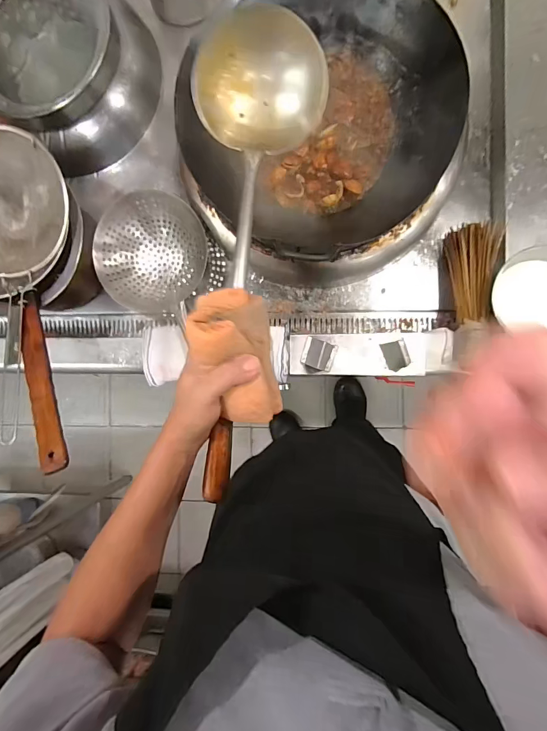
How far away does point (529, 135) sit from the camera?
2.348 ft

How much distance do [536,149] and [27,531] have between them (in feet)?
4.91

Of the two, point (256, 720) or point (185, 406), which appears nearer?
point (256, 720)

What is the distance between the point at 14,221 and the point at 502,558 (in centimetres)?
82.4

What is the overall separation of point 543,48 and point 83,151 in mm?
919

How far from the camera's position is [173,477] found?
1.254ft

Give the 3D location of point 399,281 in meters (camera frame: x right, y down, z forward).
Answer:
(0.412, -0.275, 1.244)

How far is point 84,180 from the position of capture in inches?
32.37

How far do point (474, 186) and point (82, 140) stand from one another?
80.6 cm

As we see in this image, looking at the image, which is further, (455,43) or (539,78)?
(539,78)

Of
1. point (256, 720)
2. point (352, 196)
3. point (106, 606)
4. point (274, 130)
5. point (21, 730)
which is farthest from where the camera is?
point (352, 196)

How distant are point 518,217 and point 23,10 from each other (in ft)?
3.25

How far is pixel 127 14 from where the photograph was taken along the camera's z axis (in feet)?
2.40

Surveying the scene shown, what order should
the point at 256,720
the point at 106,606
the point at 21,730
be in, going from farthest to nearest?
the point at 106,606, the point at 21,730, the point at 256,720

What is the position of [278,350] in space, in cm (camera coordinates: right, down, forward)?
(0.8, -2.9, 72.2)

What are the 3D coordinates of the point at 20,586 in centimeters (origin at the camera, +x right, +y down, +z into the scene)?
(-62.7, 54.5, 90.8)

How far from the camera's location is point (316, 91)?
1.352 feet

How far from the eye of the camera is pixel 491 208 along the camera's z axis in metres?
0.76

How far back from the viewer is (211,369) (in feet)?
1.12

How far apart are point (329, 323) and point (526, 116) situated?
0.53 metres

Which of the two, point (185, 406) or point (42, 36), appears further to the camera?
point (42, 36)

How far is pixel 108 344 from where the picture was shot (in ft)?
2.50

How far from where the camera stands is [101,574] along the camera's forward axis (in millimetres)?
360
